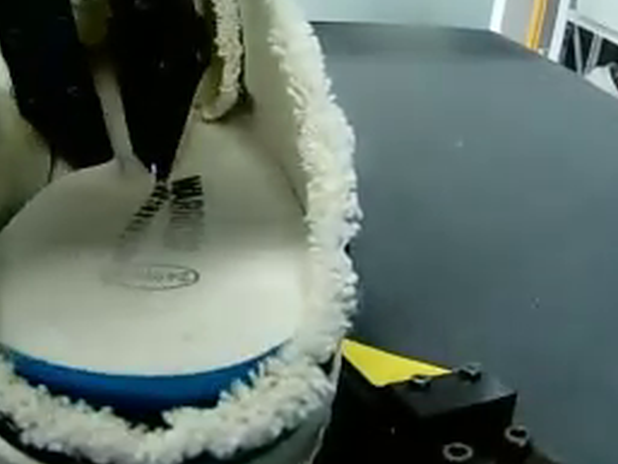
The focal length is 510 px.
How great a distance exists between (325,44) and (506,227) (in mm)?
209

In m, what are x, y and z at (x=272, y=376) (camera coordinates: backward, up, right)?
(-0.072, -0.021, -0.004)

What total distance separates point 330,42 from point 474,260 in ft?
0.760

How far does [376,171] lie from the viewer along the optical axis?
207 mm

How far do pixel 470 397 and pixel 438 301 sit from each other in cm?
7.3

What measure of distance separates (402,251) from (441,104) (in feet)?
0.478

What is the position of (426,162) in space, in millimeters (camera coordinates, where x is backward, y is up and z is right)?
(-221, 29, 54)

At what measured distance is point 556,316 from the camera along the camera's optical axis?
154 millimetres

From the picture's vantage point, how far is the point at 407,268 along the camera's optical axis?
162 millimetres

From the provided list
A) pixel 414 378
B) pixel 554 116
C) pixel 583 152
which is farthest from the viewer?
pixel 554 116

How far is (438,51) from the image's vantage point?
1.230 ft

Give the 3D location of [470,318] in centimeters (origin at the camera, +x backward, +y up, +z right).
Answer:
(-14.8, -2.7, 5.0)

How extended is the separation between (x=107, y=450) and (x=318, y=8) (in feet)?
1.262

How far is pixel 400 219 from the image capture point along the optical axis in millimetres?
183

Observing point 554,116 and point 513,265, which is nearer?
point 513,265

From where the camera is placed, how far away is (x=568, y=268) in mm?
176

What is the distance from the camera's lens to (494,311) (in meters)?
0.152

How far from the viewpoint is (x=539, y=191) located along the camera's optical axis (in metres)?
0.220

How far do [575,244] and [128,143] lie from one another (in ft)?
0.577

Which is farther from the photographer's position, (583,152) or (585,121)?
(585,121)

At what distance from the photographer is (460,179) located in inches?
8.44

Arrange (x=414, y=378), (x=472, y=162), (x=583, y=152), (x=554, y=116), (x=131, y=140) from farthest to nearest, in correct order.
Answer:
1. (x=554, y=116)
2. (x=583, y=152)
3. (x=472, y=162)
4. (x=131, y=140)
5. (x=414, y=378)

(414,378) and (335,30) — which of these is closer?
(414,378)
